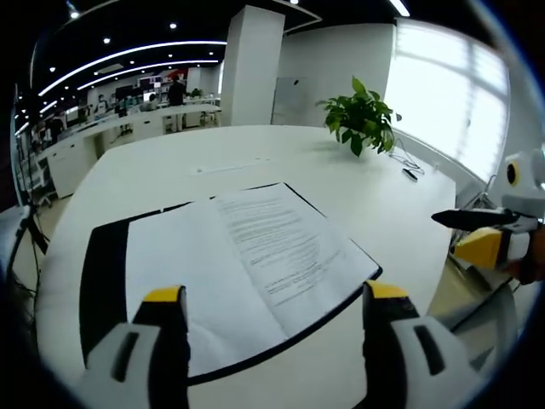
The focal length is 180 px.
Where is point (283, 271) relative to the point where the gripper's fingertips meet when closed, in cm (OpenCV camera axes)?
(1.0, 3.4, 12.1)

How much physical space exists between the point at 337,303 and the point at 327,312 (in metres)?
0.019

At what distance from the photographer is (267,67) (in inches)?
88.01

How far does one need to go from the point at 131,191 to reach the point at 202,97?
519.2cm

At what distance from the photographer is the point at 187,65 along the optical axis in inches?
173.08

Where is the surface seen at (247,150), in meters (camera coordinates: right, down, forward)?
(-0.102, -0.204, 0.651)

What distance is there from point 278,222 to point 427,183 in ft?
2.991

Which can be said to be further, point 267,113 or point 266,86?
point 267,113

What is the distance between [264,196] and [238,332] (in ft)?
0.913

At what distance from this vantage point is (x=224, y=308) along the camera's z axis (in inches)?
7.19

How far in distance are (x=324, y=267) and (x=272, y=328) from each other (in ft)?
0.389

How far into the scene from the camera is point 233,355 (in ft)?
0.446

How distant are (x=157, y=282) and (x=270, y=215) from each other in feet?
0.753

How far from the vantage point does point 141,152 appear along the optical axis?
1.946 feet

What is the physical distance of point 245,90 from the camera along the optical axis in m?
2.320

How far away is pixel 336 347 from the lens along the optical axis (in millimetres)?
154

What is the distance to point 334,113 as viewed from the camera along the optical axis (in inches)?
28.95

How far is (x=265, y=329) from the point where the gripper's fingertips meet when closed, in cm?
9.7

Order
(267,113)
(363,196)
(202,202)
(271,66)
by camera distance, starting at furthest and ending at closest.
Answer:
(267,113)
(271,66)
(363,196)
(202,202)

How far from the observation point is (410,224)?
0.376 m

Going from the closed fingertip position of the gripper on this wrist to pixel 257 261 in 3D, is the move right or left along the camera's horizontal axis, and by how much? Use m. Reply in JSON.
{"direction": "left", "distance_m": 0.028}

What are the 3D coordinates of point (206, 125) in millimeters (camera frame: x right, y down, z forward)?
(-1733, -2013, 4039)

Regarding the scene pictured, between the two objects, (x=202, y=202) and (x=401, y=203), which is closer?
(x=202, y=202)

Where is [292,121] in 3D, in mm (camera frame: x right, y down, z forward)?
(342, -1577, 3142)

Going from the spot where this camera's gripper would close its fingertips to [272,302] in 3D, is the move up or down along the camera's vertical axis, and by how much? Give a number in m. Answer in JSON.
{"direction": "down", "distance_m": 0.060}

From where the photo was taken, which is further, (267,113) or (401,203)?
(267,113)

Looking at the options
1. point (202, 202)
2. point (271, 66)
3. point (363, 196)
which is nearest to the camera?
point (202, 202)
